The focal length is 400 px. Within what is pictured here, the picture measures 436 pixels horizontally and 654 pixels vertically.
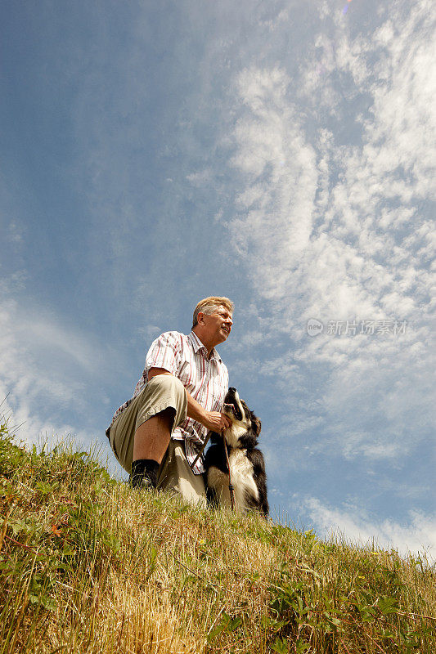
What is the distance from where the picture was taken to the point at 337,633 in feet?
4.61

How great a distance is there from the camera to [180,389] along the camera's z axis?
344 cm

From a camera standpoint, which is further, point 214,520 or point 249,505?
point 249,505

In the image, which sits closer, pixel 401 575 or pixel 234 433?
pixel 401 575

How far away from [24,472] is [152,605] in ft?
3.73

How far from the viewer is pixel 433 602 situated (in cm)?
186

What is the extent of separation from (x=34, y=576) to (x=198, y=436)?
119 inches

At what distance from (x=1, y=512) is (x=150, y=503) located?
0.95m

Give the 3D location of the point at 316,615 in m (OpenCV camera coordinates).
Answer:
(0.36, 1.05, 1.45)

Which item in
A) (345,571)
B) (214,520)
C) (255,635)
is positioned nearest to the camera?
(255,635)

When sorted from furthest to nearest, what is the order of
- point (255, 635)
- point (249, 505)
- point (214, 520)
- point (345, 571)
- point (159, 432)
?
point (249, 505) > point (159, 432) > point (214, 520) > point (345, 571) > point (255, 635)

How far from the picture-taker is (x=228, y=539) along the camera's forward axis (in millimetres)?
2271

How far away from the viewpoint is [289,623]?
4.73 ft

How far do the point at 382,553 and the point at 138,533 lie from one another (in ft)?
5.98

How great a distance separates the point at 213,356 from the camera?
15.5ft

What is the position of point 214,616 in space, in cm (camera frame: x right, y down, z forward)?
(-1, 104, 142)

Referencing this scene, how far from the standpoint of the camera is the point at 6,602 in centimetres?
118

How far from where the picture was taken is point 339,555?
7.74 feet

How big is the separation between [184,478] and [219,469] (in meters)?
0.58

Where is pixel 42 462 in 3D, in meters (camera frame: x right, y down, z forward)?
(-1.03, 0.80, 2.33)

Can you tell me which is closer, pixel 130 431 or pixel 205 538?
pixel 205 538

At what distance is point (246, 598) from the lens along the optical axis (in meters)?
1.55

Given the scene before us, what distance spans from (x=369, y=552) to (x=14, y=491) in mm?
2262
